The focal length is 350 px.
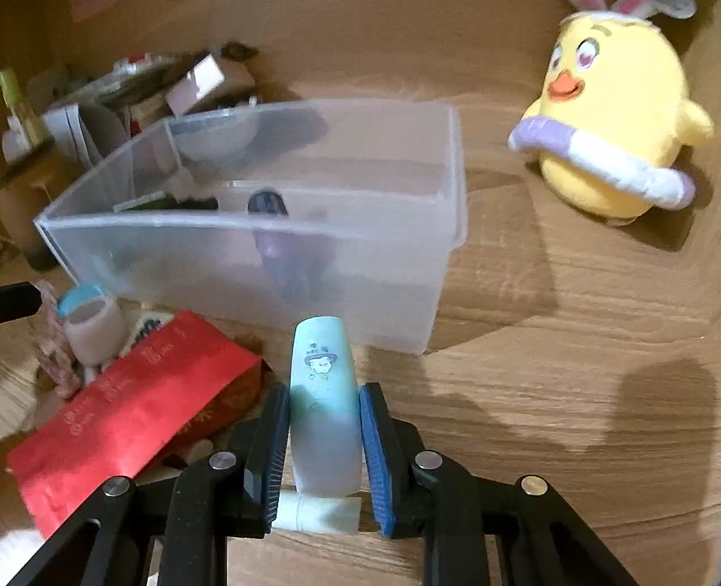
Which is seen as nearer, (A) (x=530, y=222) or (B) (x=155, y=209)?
(B) (x=155, y=209)

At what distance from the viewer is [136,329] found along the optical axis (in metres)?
0.169

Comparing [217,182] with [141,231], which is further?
[217,182]

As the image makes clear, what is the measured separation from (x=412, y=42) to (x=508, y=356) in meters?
0.310

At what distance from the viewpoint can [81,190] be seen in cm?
19.0

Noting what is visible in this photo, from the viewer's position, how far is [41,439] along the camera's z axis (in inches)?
3.74

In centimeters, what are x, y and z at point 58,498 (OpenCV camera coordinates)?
(-11.6, 8.0, 8.0)

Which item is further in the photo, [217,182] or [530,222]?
[217,182]

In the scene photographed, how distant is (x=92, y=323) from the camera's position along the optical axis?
0.476 feet

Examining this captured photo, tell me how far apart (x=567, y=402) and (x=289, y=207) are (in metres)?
0.235

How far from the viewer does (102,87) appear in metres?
0.231

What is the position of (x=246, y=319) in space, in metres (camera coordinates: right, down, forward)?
(-0.063, 0.015, 0.187)

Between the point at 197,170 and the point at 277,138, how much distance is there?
0.097 m

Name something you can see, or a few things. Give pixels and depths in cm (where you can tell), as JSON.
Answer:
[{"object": "pale blue-green tube", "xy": [323, 374], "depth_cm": 12.2}, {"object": "red packet", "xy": [139, 414], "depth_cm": 11.5}, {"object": "box", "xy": [241, 224], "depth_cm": 12.8}, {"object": "small jar", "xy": [91, 323], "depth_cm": 14.5}, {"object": "yellow chick plush", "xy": [610, 119]}]

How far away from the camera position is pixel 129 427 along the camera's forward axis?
0.363 feet

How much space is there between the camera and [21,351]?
178mm

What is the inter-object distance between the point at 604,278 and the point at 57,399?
36.6cm

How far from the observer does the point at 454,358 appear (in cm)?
16.8
